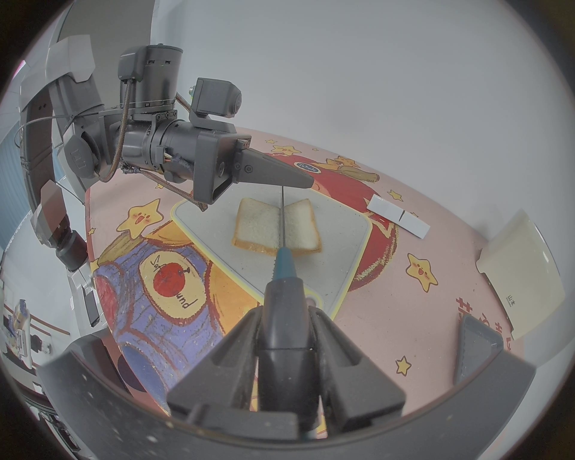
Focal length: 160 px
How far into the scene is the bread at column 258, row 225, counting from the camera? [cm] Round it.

18cm

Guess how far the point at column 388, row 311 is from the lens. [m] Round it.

0.14m

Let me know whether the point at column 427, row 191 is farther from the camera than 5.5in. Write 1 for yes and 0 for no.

1

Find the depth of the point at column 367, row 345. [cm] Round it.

12cm

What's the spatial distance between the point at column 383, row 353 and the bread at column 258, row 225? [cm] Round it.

19cm

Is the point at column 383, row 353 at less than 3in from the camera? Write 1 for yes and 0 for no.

0

